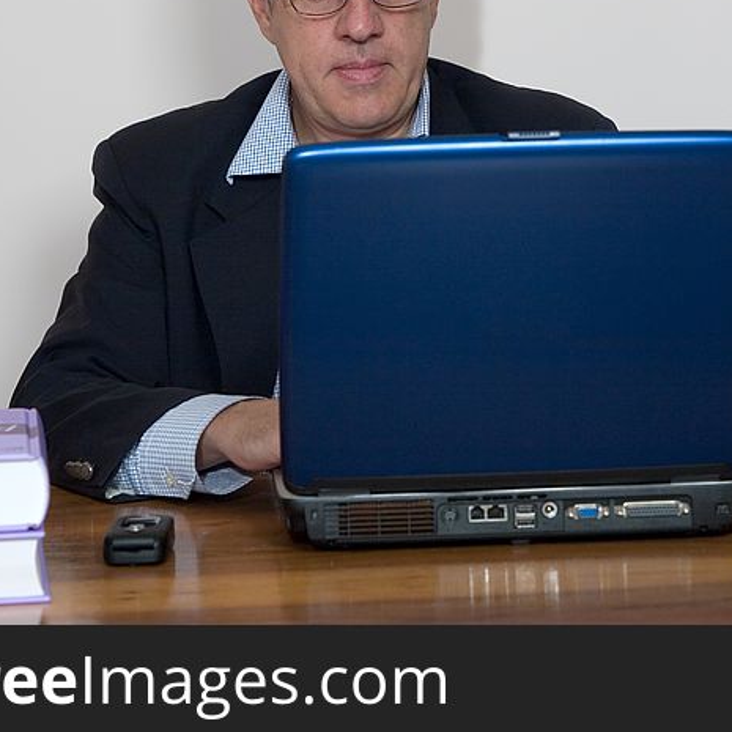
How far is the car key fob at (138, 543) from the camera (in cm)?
158.1
